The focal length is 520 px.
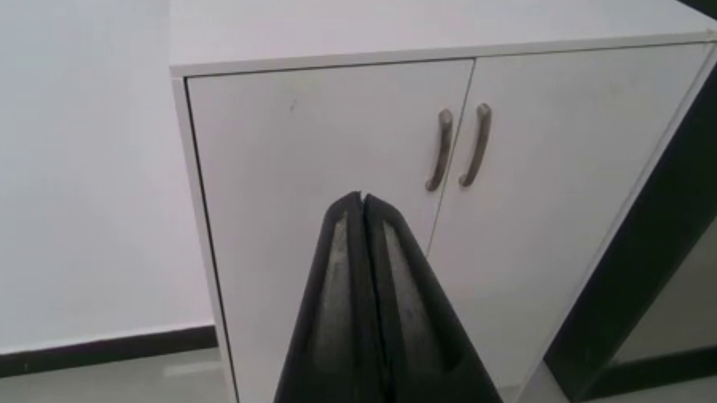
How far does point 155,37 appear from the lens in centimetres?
70.8

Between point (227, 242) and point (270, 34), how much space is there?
24.1 centimetres

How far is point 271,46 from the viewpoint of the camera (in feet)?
1.569

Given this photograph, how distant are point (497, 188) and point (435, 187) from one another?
0.097 m

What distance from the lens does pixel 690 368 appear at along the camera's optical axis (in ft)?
4.177

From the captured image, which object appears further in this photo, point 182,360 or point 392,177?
point 182,360

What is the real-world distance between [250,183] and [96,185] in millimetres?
429

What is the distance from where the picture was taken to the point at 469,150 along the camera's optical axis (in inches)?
24.12

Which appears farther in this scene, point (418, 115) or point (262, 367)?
point (262, 367)

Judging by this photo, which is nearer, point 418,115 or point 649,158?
point 418,115

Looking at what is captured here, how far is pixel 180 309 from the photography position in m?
1.094

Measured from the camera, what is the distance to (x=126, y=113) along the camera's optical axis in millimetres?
767

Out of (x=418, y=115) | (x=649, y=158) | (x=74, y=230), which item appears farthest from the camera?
(x=74, y=230)

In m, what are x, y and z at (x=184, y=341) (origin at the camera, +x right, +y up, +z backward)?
(-0.400, -0.322, -1.148)

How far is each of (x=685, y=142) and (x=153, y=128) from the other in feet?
2.833

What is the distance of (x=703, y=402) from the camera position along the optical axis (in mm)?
1266

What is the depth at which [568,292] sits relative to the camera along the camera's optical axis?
35.09 inches

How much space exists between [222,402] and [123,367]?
0.246 metres

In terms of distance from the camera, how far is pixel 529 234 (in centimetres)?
75.7

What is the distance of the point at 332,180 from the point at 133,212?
48.3cm

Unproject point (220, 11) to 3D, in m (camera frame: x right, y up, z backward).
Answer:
(-0.141, 0.194, -0.533)

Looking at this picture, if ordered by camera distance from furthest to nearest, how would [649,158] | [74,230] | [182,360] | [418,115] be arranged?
1. [182,360]
2. [74,230]
3. [649,158]
4. [418,115]

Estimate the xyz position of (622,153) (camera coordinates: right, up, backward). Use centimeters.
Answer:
(34.0, 6.1, -69.8)
